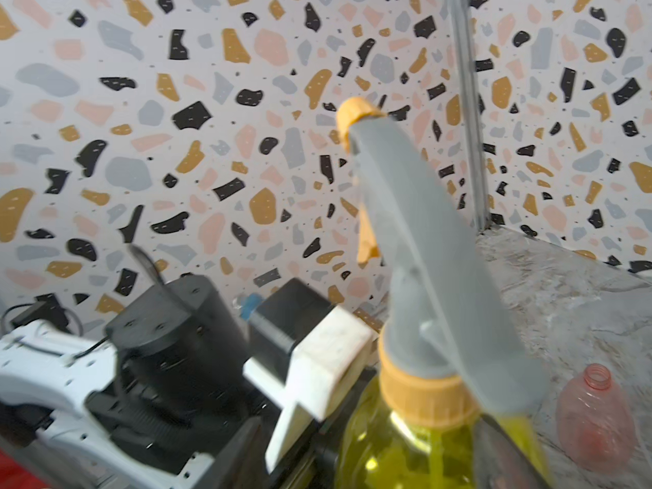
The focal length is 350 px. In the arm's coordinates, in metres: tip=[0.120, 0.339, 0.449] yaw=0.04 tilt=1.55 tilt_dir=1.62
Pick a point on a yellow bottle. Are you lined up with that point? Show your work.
Yellow bottle: at (406, 482)
Spot straight below the gripper: (391, 480)
Offset right in the picture ≈ 0.005 m
Offset up in the picture ≈ -0.001 m
Picture right, in the arm's axes = (cos(yaw), sin(yaw)) = (cos(0.04), sin(0.04)) = (0.999, 0.040)
Picture up, in the arm's axes = (-sin(yaw), cos(yaw)) = (-0.040, 0.999)
Move = offset right · picture right + offset up · picture up = 0.005 · (0.999, 0.040) + (-0.001) · (-0.040, 0.999) = (0.005, -0.001) m
New position = tip + move = (0.120, 0.339) + (0.005, -0.001) = (0.125, 0.338) m
Length of the move = √(0.005² + (-0.001)²) = 0.005 m
Lined up (within 0.02 m)? 0.005 < 0.02, so yes
